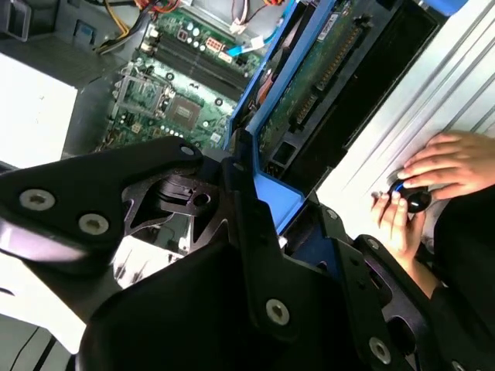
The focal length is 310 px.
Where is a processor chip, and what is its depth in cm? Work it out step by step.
Location: (184, 111)
Edges: (171, 106), (197, 118)
Span in pixels = √((197 − 171)² + (118 − 106)²) = 29 px
Actual span ≈ 4.0 cm
Distance from the camera = focal length × actual span / span in pixels = 310 × 4.0 / 29 = 42.8 cm
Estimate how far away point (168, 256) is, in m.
0.378
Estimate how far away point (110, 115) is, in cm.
44.3
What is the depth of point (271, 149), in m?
0.138
